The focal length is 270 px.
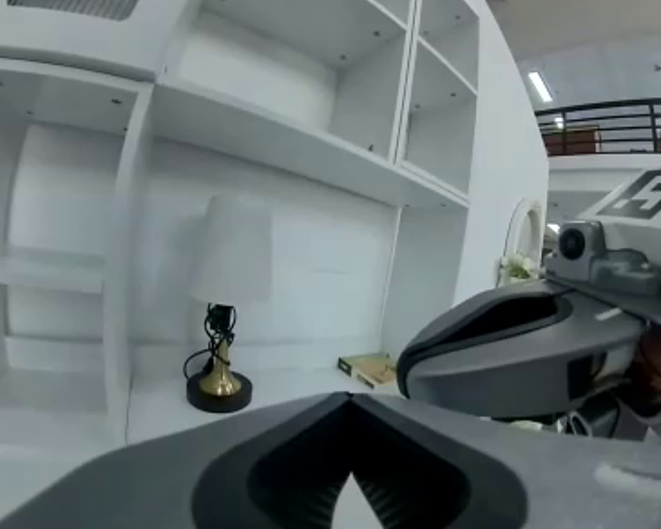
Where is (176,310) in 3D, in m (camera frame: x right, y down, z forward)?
(-0.329, 0.099, 0.543)

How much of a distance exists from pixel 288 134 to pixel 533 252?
1.95m

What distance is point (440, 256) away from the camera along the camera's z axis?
0.70 meters

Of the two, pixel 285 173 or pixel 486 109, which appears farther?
pixel 486 109

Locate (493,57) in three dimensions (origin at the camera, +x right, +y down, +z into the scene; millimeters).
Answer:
(845, -1098, 1086)

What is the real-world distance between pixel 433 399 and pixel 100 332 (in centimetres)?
62.5

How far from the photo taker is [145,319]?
51.0 centimetres

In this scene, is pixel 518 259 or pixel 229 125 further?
pixel 518 259

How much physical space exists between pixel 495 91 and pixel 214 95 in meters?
1.43

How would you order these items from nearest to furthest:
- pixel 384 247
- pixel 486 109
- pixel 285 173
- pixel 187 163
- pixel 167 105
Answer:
pixel 167 105
pixel 187 163
pixel 285 173
pixel 384 247
pixel 486 109

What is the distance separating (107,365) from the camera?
28.5 cm

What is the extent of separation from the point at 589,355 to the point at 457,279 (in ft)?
2.05

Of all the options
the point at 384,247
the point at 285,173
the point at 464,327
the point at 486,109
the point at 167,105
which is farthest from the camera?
the point at 486,109

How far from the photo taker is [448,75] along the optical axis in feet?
1.85

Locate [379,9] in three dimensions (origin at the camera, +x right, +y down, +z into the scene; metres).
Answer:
(0.089, -0.502, 0.414)

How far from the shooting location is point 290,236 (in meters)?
0.66

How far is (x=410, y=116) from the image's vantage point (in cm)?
80.6

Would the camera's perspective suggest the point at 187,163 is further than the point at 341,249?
No

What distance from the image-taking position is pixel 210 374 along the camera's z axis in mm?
496

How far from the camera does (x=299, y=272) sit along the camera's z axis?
69.1cm

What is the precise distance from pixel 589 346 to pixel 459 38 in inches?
38.76

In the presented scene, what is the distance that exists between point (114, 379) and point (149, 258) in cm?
27.6

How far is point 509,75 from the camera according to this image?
1224 millimetres
